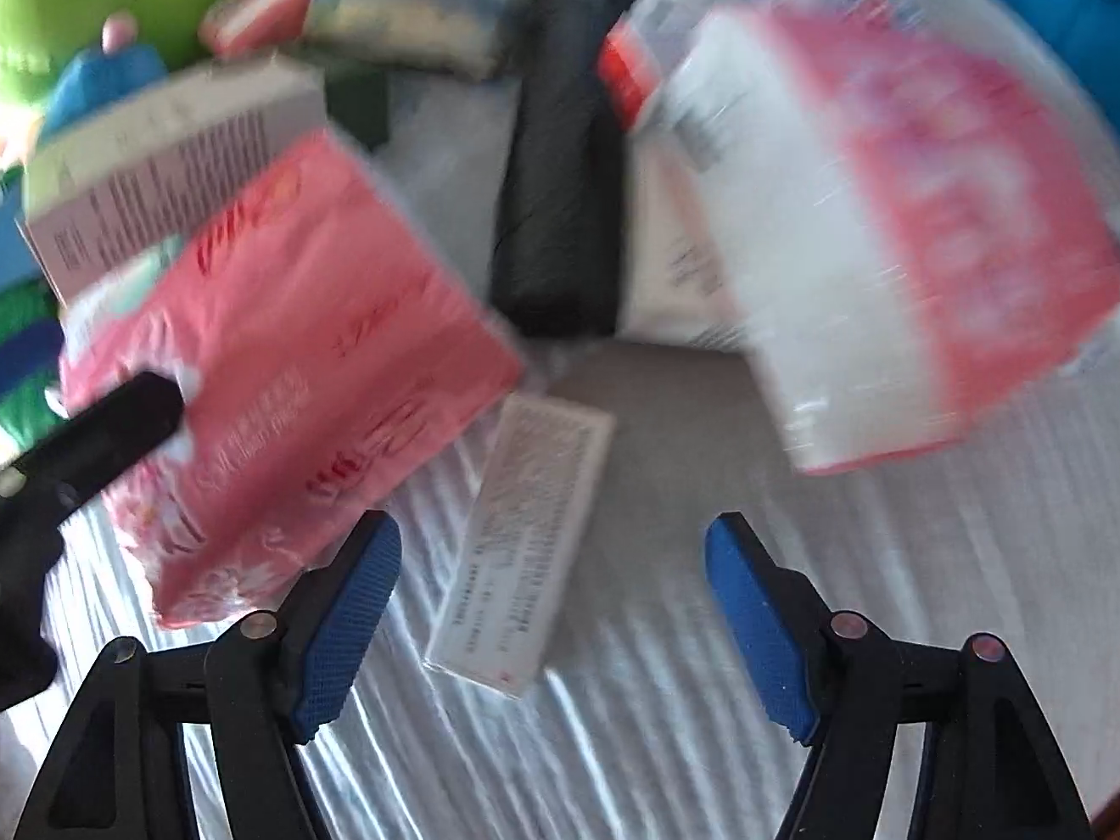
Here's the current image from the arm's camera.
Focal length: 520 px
Query: In standard image coordinates, where y grows downward, which of the black roll or the small flat white packet at (529,547) has the larger y value?
Result: The small flat white packet.
Query: If the items were listed from top to bottom as they appear in the image, would the small flat white packet at (529,547) come after the black roll?
Result: Yes.
